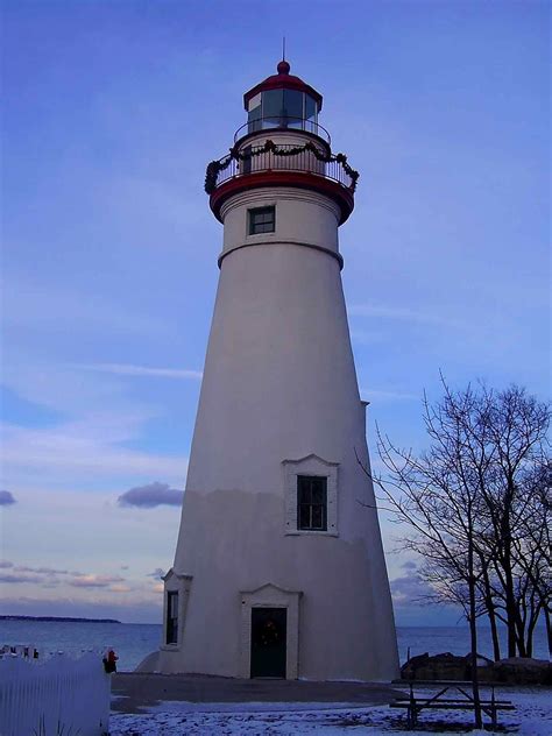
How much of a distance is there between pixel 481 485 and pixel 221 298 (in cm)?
974

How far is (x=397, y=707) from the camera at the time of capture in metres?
14.2

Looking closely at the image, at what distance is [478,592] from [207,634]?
1020 cm

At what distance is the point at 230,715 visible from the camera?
47.8 ft

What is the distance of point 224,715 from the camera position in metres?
14.6

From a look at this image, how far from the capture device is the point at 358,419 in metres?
23.5

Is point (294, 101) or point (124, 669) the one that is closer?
point (294, 101)

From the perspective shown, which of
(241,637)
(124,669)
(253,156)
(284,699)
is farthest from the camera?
(124,669)

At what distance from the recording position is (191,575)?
2203 cm

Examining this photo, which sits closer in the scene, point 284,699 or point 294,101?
point 284,699

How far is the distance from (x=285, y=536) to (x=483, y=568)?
27.1ft

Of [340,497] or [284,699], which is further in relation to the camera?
[340,497]

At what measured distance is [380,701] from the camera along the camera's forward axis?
656 inches

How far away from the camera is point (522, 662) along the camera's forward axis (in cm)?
1994

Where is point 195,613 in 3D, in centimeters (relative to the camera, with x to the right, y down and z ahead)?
(-193, 585, 2166)

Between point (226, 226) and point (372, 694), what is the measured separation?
1277 centimetres

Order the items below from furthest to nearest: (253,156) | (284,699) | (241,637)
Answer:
(253,156), (241,637), (284,699)

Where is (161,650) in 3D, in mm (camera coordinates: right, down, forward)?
(-2851, 7018, 22547)

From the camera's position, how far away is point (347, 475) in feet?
73.8

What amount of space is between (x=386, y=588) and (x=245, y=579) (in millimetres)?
3912

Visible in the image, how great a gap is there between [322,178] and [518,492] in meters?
9.64

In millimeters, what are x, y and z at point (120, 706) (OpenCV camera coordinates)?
(-2688, 5849, 15688)

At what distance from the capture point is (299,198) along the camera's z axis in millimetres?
23812
